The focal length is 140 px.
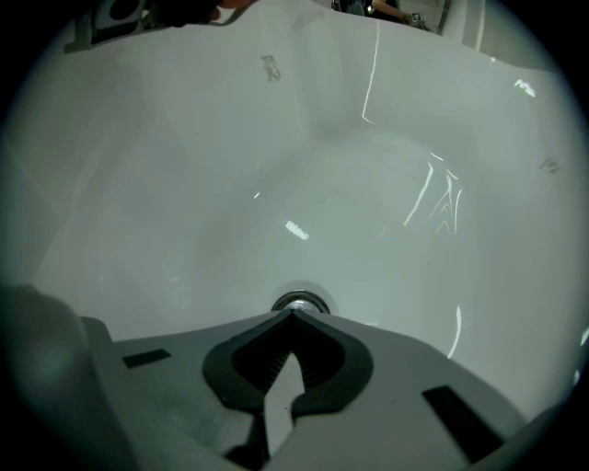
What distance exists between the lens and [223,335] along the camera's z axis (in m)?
0.064

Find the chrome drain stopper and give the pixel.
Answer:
(299, 303)

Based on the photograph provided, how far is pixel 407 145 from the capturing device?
336 millimetres

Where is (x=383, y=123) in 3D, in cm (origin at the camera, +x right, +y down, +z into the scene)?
(32.4, -43.5, 37.5)

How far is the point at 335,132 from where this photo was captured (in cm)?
36.3

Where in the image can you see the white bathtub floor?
[350,203]

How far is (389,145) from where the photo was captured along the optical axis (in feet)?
1.104

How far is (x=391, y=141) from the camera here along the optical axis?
1.137ft

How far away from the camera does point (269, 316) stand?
0.096 meters

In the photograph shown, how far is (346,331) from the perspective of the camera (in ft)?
0.226

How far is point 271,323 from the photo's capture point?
86mm
